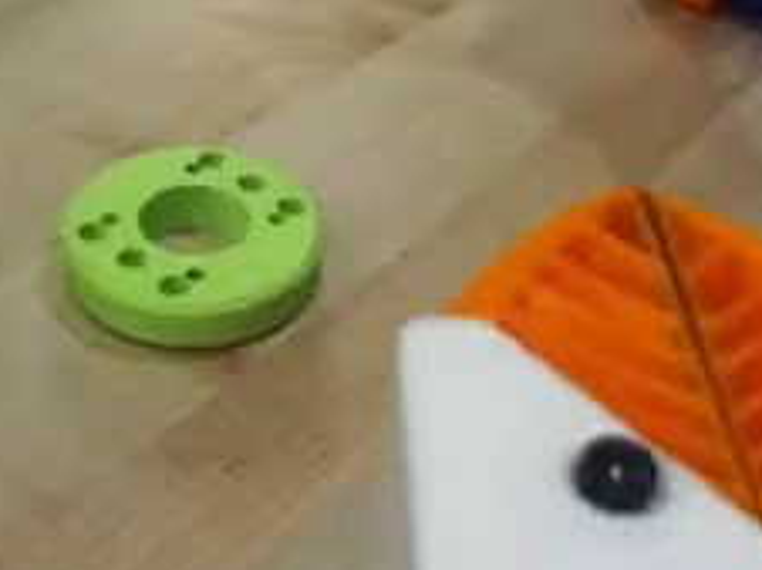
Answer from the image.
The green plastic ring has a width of 0.085 metres.
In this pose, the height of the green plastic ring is 0.022 metres.
